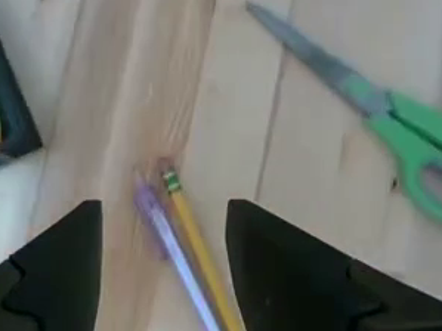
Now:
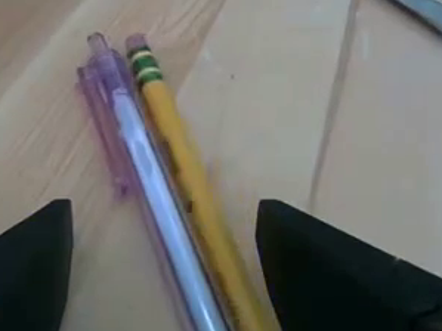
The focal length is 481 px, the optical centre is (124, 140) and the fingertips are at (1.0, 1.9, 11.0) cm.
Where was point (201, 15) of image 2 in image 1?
[183, 120]
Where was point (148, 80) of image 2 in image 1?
[174, 191]
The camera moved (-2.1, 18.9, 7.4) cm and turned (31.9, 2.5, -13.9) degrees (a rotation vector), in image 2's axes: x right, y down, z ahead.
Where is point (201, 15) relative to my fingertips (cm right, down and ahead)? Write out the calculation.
In image 1: (183, 120)
Lens distortion: small
Without the rotation = (183, 120) rotated by (-31.9, -2.5, 13.9) degrees = (136, 424)
Parallax in y = 424 - 15 = 409 px
Pixels from centre = 424 - 140 = 284 px
Depth = (focal length * move down - pixels from centre * move ahead) / parallax = (481 * 18.9 - 284 * 7.4) / 409 = (9090.9 - 2101.6) / 409 = 6989.3 / 409 = 17.1 cm
Right of the camera = (x - centre x) * depth / focal length = (201 - 124) * 17.1 / 481 = 2.7 cm
Down from the camera = (y - centre y) * depth / focal length = (15 - 140) * 17.1 / 481 = -4.4 cm
Offset = (right, down, depth) - fingertips = (2.7, -4.4, 17.1) - (1.0, 1.9, 11.0) = (1.7, -6.3, 6.1) cm
Would the fingertips close on that exact spot? no
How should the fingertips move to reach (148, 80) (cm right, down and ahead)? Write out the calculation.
In image 1: (174, 191)
Lens distortion: small
Without the rotation = (174, 191) rotated by (-31.9, -2.5, 13.9) degrees = (107, 523)
Parallax in y = 523 - 80 = 443 px
Pixels from centre = 523 - 140 = 383 px
Depth = (focal length * move down - pixels from centre * move ahead) / parallax = (481 * 18.9 - 383 * 7.4) / 443 = (9090.9 - 2834.2) / 443 = 6256.7 / 443 = 14.1 cm
Right of the camera = (x - centre x) * depth / focal length = (148 - 124) * 14.1 / 481 = 0.7 cm
Down from the camera = (y - centre y) * depth / focal length = (80 - 140) * 14.1 / 481 = -1.8 cm
Offset = (right, down, depth) - fingertips = (0.7, -1.8, 14.1) - (1.0, 1.9, 11.0) = (-0.3, -3.7, 3.1) cm
Would the fingertips close on that exact spot? no
